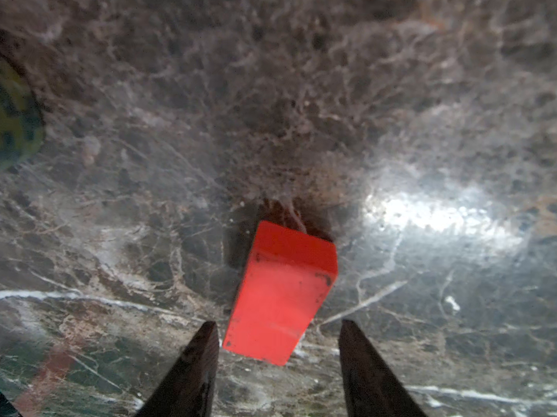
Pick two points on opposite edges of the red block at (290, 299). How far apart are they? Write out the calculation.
Real size ≈ 2.9 cm
Edge pixels: (241, 284), (318, 308)
Apparent size = √((318 − 241)² + (308 − 284)²) = 81 px
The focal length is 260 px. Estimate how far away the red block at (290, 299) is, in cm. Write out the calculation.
Distance from the camera = focal length × real size / apparent size = 260 × 2.9 / 81 = 9.3 cm
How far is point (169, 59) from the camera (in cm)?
7.4
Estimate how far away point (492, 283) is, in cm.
9.9
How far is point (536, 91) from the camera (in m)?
0.07
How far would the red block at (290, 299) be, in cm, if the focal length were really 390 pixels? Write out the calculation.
Distance from the camera = focal length × real size / apparent size = 390 × 2.9 / 81 = 14.0 cm
